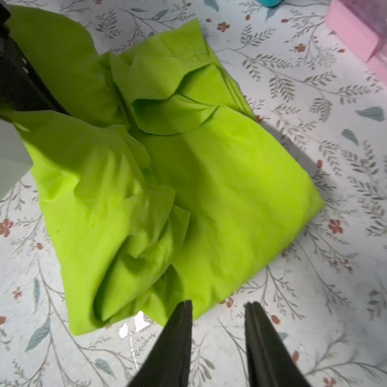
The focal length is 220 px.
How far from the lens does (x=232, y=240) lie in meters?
0.208

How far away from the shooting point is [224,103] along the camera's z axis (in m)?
0.252

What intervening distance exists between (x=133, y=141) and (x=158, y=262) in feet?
0.344

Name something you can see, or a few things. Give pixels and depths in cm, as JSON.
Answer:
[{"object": "shorts", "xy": [205, 184], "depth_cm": 23.2}, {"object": "white scrap", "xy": [138, 323], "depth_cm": 22.2}]

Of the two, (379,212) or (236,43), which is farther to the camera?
(236,43)

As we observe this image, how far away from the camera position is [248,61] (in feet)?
0.918

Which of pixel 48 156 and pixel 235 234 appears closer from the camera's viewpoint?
pixel 48 156

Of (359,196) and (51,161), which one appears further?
(359,196)

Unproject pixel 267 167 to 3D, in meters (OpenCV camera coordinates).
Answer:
(0.079, -0.026, 0.219)

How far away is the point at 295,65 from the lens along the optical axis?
267 millimetres

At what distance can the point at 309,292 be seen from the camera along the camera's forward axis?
19.7 centimetres

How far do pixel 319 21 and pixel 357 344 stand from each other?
36.5 centimetres

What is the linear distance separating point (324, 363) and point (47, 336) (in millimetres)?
267

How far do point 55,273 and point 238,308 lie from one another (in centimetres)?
19.4

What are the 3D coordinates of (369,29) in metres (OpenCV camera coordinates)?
(0.207, -0.180, 0.227)

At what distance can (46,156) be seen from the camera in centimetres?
15.0

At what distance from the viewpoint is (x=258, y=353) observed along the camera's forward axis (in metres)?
0.065

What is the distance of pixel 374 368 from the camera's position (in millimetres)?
174
